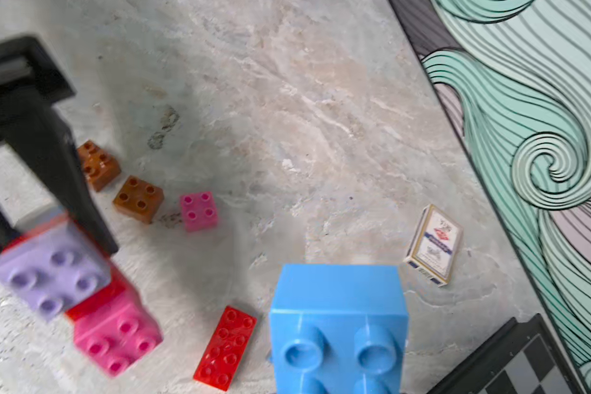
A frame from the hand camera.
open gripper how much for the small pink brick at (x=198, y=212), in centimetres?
3.4 centimetres
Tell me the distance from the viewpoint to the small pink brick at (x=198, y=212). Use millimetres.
325 millimetres
